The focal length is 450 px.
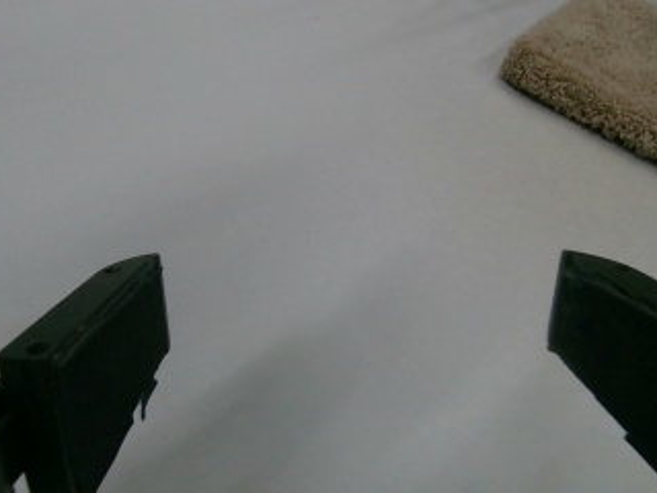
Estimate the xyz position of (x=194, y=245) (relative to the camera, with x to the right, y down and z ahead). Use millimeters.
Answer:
(-51, 0, 167)

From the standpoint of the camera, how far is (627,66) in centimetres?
25.5

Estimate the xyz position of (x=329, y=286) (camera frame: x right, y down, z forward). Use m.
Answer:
(0.000, 0.015, 0.164)

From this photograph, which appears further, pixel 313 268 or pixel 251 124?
pixel 251 124

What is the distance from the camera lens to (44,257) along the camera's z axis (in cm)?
15.6

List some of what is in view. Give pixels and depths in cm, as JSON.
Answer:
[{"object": "towel", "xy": [631, 87], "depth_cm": 23.9}]

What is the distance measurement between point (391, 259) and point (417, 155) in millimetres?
64

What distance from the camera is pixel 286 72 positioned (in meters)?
0.24

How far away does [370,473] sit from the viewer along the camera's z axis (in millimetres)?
129

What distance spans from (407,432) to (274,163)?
12.2cm

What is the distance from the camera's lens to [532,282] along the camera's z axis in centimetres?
17.7

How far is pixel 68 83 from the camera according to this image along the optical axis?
0.21 metres

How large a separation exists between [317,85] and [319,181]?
0.230ft

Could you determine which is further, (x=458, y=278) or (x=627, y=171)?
(x=627, y=171)

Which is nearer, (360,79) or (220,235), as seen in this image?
(220,235)

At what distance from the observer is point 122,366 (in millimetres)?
74

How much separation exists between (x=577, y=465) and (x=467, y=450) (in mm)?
35

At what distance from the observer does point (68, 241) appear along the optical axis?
0.527ft
